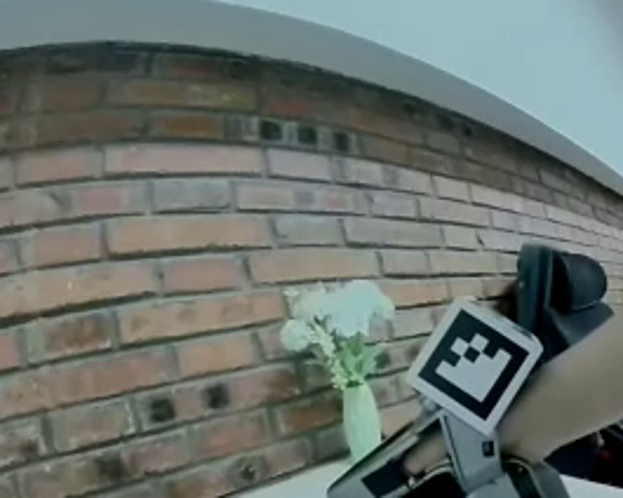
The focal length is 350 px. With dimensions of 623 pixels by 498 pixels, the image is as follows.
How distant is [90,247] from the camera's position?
1.546 feet

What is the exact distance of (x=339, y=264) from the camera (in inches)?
24.04

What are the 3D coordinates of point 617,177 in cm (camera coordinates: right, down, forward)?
(100.5, -33.1, 99.8)

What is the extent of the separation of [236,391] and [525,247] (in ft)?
2.11

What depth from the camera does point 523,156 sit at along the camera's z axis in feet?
3.12

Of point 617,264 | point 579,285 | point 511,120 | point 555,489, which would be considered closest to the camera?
point 555,489

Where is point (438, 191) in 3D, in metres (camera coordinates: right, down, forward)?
(0.262, -0.132, 0.755)

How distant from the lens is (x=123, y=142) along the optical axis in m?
0.53

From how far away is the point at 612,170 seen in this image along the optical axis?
946mm

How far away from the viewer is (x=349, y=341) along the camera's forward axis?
468 mm

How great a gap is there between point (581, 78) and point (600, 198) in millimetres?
531

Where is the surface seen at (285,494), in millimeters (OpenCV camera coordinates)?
(-52, 330, 418)

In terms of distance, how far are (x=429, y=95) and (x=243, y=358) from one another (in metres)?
0.61

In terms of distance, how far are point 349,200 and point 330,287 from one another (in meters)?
0.16

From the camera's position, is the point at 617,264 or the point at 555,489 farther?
the point at 617,264

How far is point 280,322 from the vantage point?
0.54 meters

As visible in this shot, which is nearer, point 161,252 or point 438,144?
point 161,252

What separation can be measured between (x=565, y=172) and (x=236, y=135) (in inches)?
41.71

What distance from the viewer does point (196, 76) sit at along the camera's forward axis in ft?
1.96

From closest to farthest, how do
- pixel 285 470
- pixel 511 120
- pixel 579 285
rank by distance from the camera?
1. pixel 285 470
2. pixel 579 285
3. pixel 511 120

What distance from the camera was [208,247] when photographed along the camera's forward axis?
534 mm

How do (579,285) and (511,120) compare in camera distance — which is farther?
(511,120)

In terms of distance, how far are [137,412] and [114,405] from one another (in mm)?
31
